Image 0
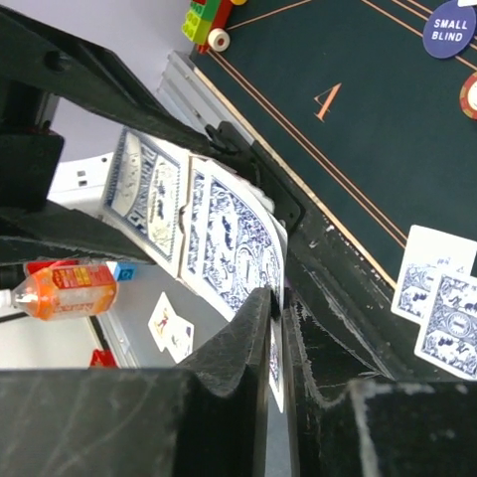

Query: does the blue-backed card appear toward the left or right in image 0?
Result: right
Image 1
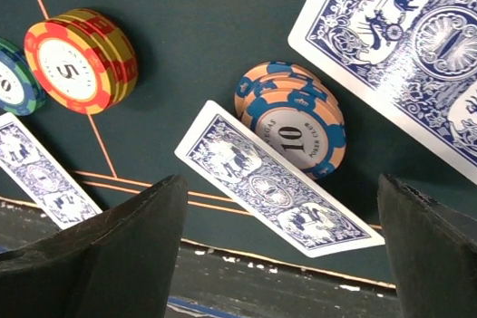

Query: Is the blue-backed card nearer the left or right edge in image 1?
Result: left
